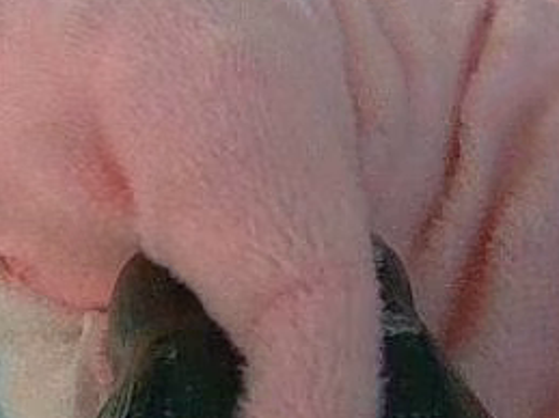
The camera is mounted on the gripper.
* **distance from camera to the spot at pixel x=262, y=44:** 78 mm.
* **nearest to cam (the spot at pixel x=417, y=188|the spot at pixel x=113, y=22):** The spot at pixel x=113, y=22.
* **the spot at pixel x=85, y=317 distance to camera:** 107 mm.
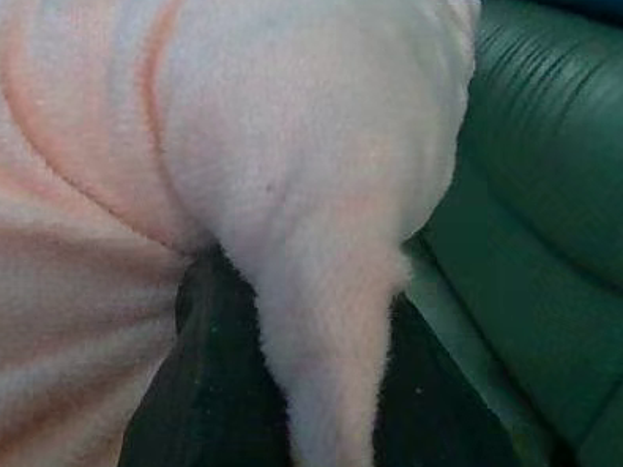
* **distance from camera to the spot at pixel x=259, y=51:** 77 mm.
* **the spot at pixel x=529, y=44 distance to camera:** 809 mm.
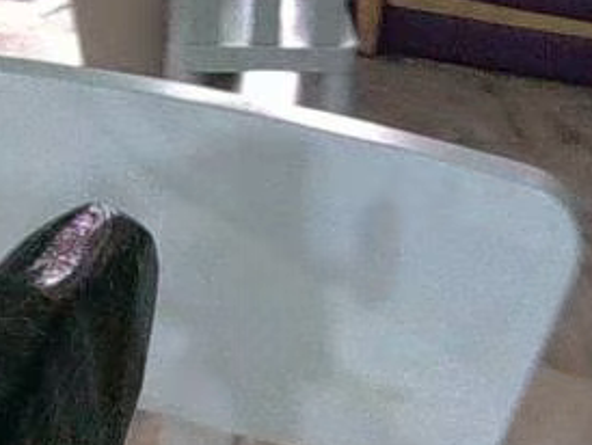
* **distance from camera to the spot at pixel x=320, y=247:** 436 mm.
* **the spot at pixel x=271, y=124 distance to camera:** 422 mm.
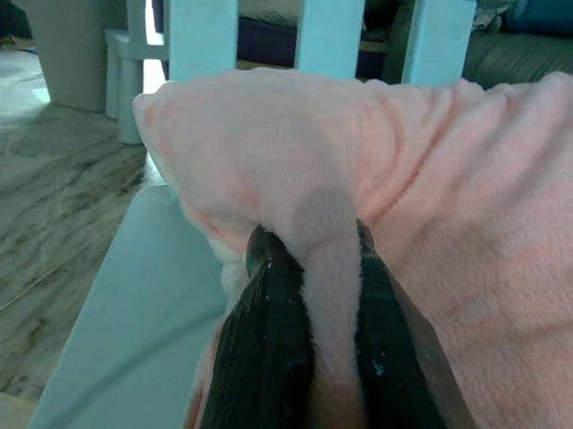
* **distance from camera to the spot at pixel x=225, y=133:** 98 mm.
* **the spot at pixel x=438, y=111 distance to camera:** 135 mm.
